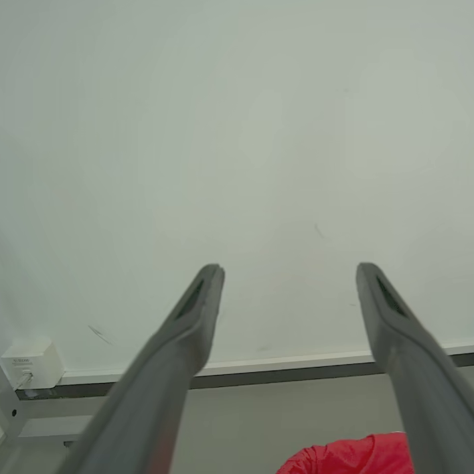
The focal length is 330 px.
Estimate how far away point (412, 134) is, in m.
0.555
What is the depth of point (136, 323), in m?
0.680
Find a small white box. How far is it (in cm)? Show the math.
Location: (29, 357)
Opposite edges: (29, 340), (36, 388)
Size in pixels = √((36 − 29)² + (388 − 340)²) = 49 px
Physical size ≈ 10.5 cm
Distance = focal length × physical size / size in pixels = 330 × 10.5 / 49 = 70.7 cm
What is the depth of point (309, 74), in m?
0.512
